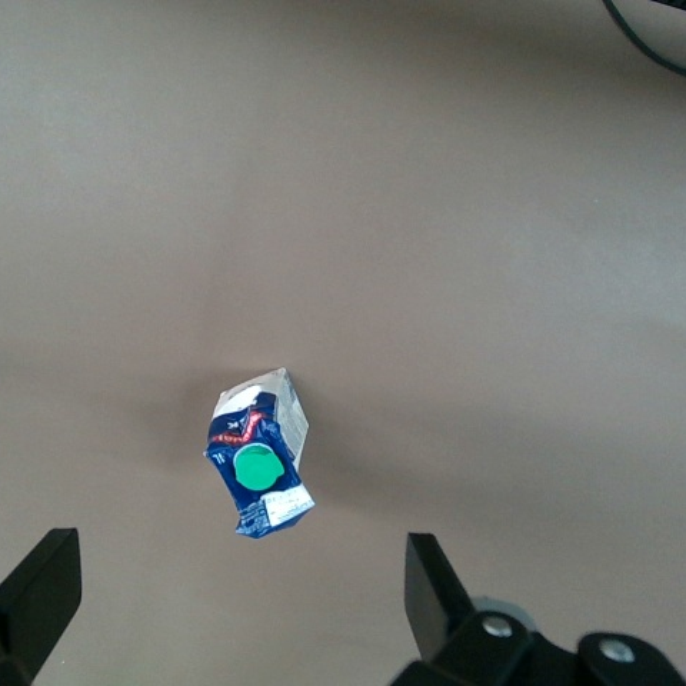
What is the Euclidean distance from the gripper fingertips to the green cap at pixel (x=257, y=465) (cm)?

22.7 cm

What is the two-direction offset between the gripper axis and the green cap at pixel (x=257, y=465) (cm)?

left by 0.6 cm / down by 5.1 cm

